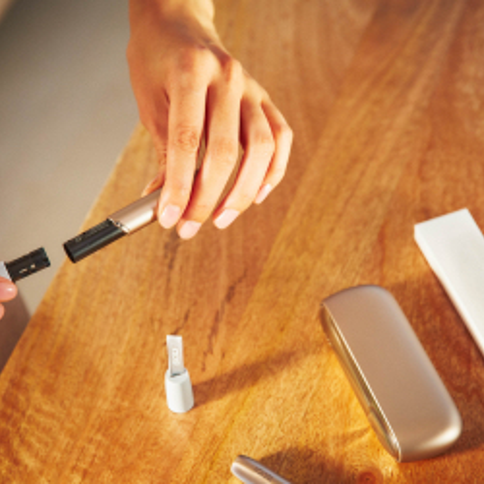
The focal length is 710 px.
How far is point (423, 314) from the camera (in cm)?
42.1
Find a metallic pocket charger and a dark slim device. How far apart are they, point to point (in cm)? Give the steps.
Metallic pocket charger: pixel (390, 374), depth ≈ 37.4 cm
Dark slim device: pixel (115, 227), depth ≈ 40.8 cm
Difference in the image plane ≈ 16.9 cm
Depth difference = 40.8 - 37.4 = 3.4 cm
Distance = √(difference in the image plane² + depth difference²) = √(16.9² + 3.4²) = 17.2 cm
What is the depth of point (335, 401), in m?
0.400
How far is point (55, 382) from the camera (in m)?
0.417
